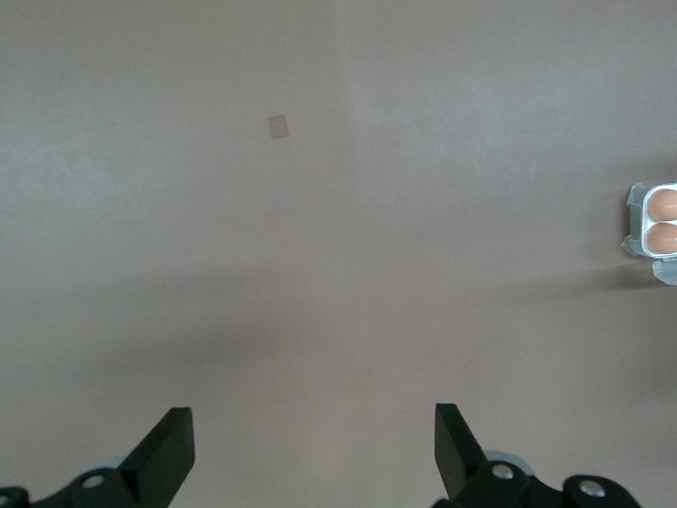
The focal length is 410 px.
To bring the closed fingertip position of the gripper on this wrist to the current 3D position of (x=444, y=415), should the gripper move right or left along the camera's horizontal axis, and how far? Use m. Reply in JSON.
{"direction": "right", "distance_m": 0.048}

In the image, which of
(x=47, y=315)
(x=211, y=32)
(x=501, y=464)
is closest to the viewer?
(x=501, y=464)

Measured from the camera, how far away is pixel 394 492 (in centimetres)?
63.9

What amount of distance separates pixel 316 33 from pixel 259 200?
23.1 cm

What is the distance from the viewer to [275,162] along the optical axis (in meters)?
0.557

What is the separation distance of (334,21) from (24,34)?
1.309 feet

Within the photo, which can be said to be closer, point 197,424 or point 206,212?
point 206,212

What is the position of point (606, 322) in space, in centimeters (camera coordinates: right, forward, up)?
(39.2, 60.1, -9.4)

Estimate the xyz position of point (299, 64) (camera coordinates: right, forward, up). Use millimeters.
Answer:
(-55, 537, 256)

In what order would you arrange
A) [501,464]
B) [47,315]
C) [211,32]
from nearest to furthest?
1. [501,464]
2. [211,32]
3. [47,315]

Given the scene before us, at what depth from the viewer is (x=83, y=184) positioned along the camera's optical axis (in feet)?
1.826

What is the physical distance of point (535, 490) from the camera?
0.336ft

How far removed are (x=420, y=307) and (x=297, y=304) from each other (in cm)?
17.7

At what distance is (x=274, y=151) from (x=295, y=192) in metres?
0.061

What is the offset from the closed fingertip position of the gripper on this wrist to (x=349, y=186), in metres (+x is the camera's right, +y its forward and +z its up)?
(0.021, 0.399, 0.161)

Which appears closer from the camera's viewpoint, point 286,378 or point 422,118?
point 422,118

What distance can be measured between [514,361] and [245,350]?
398 millimetres

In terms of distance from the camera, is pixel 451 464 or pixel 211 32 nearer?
pixel 451 464

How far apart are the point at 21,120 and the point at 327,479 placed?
67.2 cm

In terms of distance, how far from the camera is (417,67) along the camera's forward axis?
54.0 cm

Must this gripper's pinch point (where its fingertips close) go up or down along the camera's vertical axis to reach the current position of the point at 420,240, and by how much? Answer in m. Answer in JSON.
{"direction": "up", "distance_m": 0.087}

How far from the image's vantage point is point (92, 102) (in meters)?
0.540

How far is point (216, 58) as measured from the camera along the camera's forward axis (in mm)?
534

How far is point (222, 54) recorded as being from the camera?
534mm

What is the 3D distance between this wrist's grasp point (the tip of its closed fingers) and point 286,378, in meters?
0.462

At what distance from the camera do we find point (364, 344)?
60.0 cm

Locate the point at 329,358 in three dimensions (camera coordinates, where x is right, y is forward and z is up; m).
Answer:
(-0.018, 0.602, -0.146)
